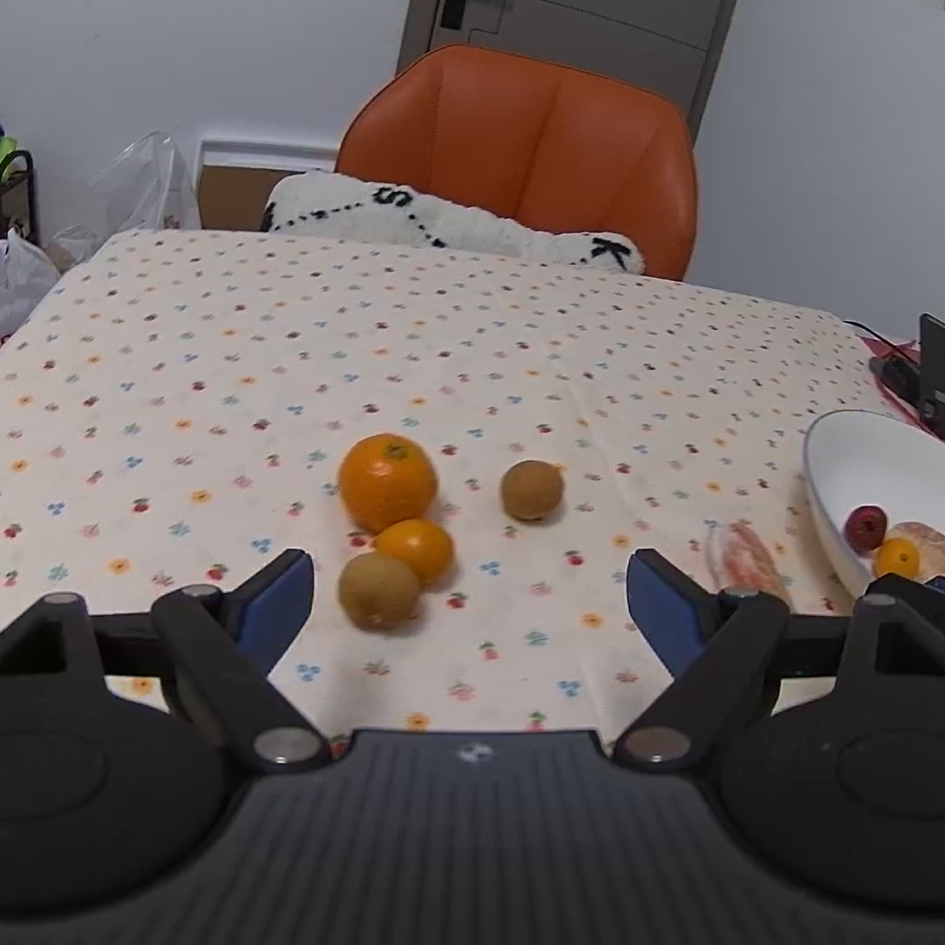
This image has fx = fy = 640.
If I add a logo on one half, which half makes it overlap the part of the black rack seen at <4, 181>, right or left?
Left.

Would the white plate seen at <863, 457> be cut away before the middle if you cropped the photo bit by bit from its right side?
Yes.

